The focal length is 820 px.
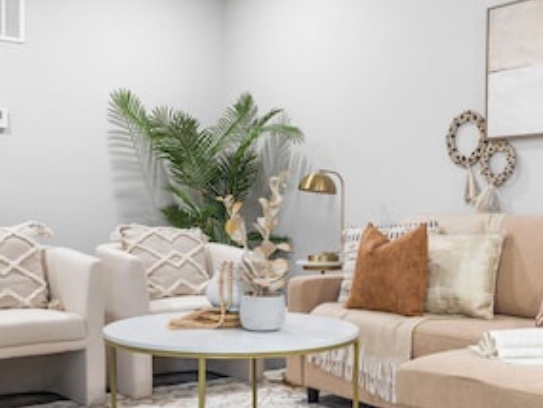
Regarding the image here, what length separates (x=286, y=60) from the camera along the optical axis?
5263mm

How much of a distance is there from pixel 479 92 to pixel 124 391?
2.27m

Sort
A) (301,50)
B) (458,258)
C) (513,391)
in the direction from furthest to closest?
(301,50)
(458,258)
(513,391)

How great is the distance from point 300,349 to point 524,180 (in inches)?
73.0

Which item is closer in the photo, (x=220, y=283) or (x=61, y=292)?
(x=220, y=283)

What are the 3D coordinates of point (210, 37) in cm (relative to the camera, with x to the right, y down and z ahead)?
(-43, -117, 578)

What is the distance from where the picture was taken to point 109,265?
13.4 feet

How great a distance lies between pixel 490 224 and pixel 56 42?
2948 mm

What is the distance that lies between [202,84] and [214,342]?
3507 mm

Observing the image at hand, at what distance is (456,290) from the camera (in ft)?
11.1

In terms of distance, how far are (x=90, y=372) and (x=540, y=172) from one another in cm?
227

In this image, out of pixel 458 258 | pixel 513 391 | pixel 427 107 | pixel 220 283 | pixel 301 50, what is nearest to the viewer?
pixel 513 391

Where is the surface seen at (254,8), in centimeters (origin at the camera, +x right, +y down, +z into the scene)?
(-12, -131, 554)

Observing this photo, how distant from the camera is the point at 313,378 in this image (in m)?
3.68

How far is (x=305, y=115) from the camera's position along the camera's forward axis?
511cm

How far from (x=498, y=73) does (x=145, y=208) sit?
256 centimetres

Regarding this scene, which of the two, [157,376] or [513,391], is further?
[157,376]

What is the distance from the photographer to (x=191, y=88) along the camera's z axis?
5679mm

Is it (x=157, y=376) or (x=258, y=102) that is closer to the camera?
(x=157, y=376)

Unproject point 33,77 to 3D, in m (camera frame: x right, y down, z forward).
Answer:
(-1.45, -0.77, 5.00)

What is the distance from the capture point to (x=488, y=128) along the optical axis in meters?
3.92

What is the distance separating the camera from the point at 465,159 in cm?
404

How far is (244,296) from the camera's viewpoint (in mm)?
2705
